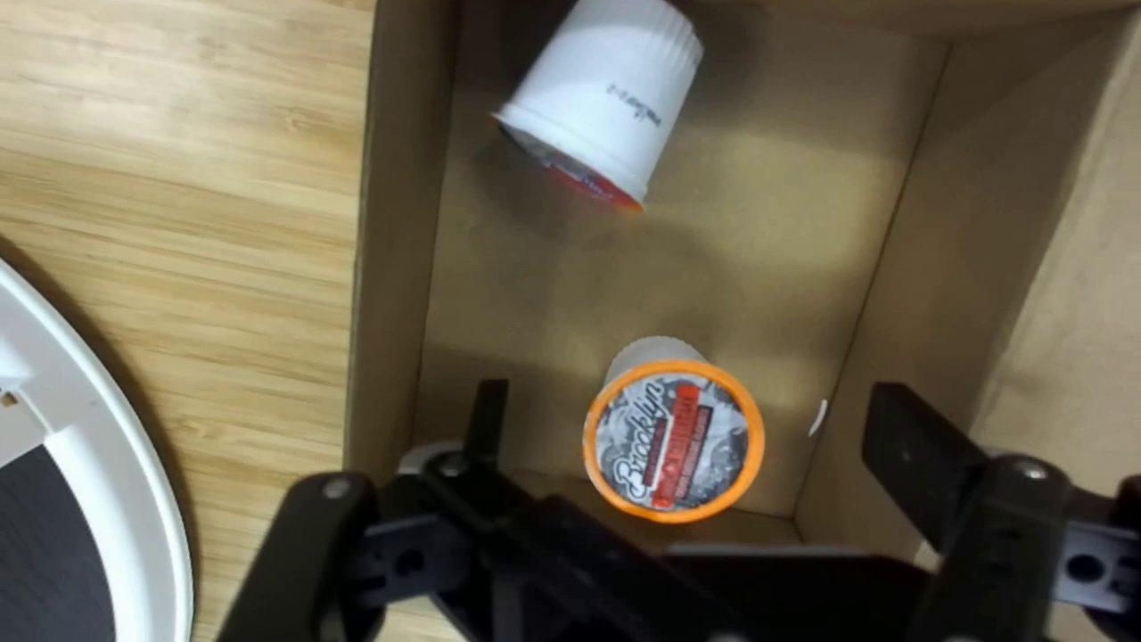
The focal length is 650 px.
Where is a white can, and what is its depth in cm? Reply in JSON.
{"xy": [588, 114], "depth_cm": 15.4}
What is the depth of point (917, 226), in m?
0.19
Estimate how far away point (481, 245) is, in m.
0.21
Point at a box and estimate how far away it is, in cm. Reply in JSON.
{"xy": [885, 234], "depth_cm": 20.8}
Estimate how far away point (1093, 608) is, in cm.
11.5
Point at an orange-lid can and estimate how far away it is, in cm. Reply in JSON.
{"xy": [675, 429], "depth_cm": 18.1}
